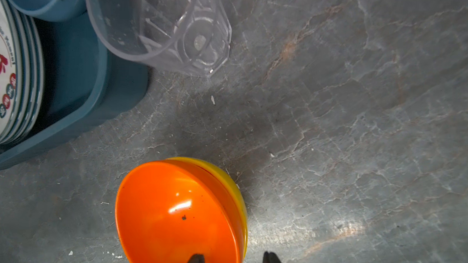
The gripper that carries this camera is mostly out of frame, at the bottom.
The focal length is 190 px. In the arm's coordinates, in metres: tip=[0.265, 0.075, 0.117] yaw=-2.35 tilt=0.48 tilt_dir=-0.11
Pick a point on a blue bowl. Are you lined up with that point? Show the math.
Blue bowl: pixel (38, 2)
Going straight down, the gripper lands at: (242, 236)
Offset right in the image ≈ -0.243 m
Offset up in the image ≈ 0.194 m
Image right, in the arm's axes = (cos(yaw), sin(yaw)) = (cos(-2.35), sin(-2.35)) = (-0.703, -0.711)
Image up, in the arm's axes = (-sin(yaw), cos(yaw)) = (0.711, -0.703)
Move = offset right * image right + offset up * image up = -0.243 * (-0.703, -0.711) + 0.194 * (0.711, -0.703) = (0.309, 0.036) m
Target = tip + move = (0.265, 0.075) + (0.309, 0.036) = (0.574, 0.111) m
Distance to move = sqrt(0.309^2 + 0.036^2) = 0.311 m
Lined up (within 0.02 m)? 0.311 >= 0.02, so no
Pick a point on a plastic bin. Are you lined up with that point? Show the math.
Plastic bin: pixel (106, 82)
Going straight down, the gripper lands at: (242, 236)
Offset right in the image ≈ -0.114 m
Offset up in the image ≈ 0.097 m
Image right, in the arm's axes = (cos(yaw), sin(yaw)) = (cos(-2.35), sin(-2.35)) = (-0.703, -0.711)
Image up, in the arm's axes = (-sin(yaw), cos(yaw)) = (0.711, -0.703)
Move = offset right * image right + offset up * image up = -0.114 * (-0.703, -0.711) + 0.097 * (0.711, -0.703) = (0.149, 0.013) m
Target = tip + move = (0.265, 0.075) + (0.149, 0.013) = (0.414, 0.088) m
Distance to move = sqrt(0.149^2 + 0.013^2) = 0.150 m
Lined up (within 0.02 m)? 0.150 >= 0.02, so no
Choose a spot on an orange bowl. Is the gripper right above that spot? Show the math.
Orange bowl: pixel (180, 212)
Going straight down, the gripper lands at: (242, 236)
Offset right in the image ≈ -0.074 m
Offset up in the image ≈ -0.014 m, after correcting for the viewing angle (in raw pixels, the point is above the landing spot)
Image right, in the arm's axes = (cos(yaw), sin(yaw)) = (cos(-2.35), sin(-2.35)) = (-0.703, -0.711)
Image up, in the arm's axes = (-sin(yaw), cos(yaw)) = (0.711, -0.703)
Move = offset right * image right + offset up * image up = -0.074 * (-0.703, -0.711) + (-0.014) * (0.711, -0.703) = (0.042, 0.062) m
Target = tip + move = (0.265, 0.075) + (0.042, 0.062) = (0.307, 0.137) m
Distance to move = sqrt(0.042^2 + 0.062^2) = 0.075 m
Lined up (within 0.02 m)? 0.075 >= 0.02, so no
